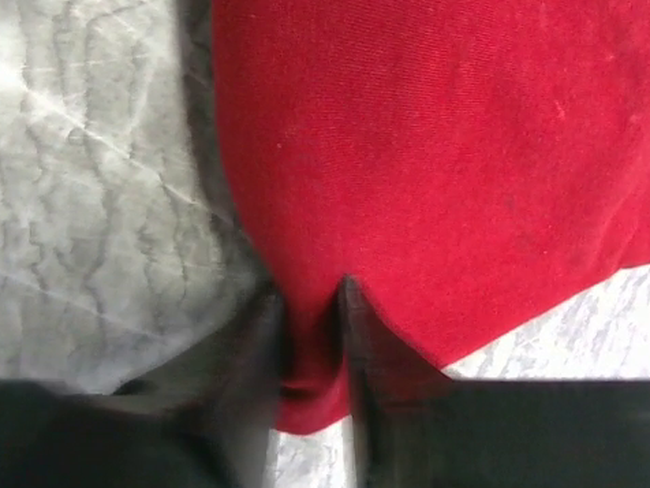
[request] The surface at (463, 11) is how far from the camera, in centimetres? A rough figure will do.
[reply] It's 14 cm away.
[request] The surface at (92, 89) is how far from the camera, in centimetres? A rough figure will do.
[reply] It's 11 cm away.
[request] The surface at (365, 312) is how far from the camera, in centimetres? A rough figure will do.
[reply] It's 12 cm away.
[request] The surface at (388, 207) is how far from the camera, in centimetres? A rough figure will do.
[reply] It's 15 cm away.
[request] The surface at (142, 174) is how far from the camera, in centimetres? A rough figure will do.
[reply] It's 12 cm away.
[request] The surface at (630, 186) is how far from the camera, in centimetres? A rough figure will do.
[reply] It's 21 cm away.
